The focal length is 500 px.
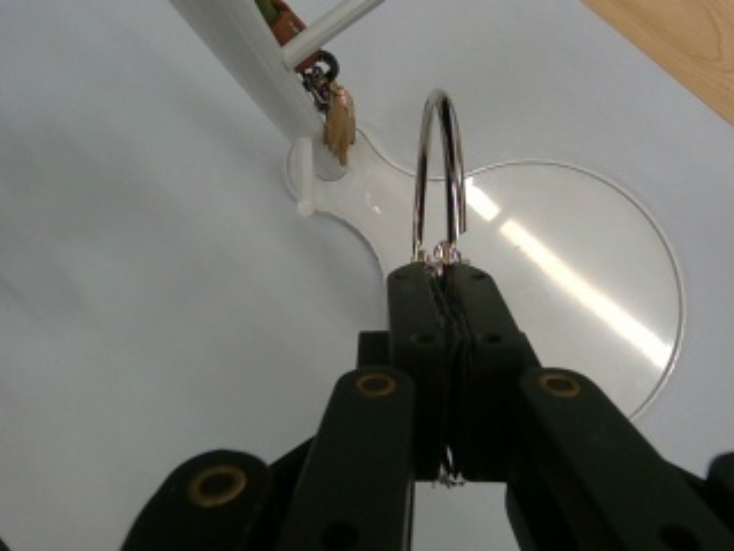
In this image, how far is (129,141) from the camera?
0.338 metres

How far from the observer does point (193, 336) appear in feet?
1.061

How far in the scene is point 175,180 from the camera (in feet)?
1.088

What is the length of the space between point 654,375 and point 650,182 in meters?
0.112

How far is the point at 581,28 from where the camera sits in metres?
0.296

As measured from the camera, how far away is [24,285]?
34.4cm

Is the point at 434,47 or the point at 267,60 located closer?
the point at 267,60

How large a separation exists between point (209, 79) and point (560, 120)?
0.226 metres

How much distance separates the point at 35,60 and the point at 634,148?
0.398 meters

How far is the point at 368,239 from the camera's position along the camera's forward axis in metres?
0.299

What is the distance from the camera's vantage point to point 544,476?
64 millimetres

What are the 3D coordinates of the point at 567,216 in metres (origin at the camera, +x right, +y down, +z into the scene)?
(0.119, -0.035, 0.288)

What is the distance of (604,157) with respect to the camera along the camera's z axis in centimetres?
29.0

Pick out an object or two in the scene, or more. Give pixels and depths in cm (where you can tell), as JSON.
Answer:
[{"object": "post", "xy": [253, 58], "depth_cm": 16.5}, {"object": "ring", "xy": [441, 161]}]

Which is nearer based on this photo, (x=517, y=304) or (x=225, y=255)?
(x=517, y=304)

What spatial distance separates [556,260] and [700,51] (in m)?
0.170

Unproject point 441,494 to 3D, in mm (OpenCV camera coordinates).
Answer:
(45, 130, 294)

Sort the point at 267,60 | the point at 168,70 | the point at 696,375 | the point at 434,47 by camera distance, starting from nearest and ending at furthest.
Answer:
the point at 267,60, the point at 696,375, the point at 434,47, the point at 168,70
